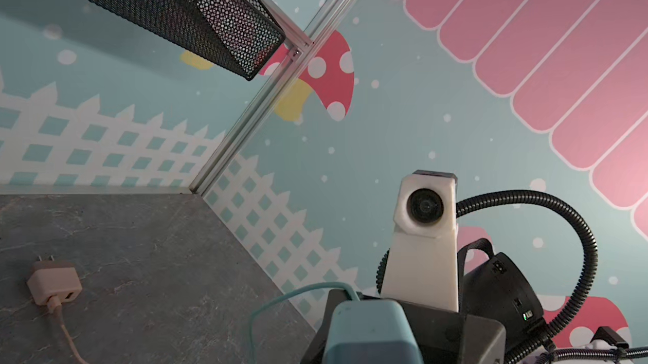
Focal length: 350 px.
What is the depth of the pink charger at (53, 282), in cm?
40.8
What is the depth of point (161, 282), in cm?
56.8
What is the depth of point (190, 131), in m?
0.74
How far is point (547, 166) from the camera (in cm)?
70.5
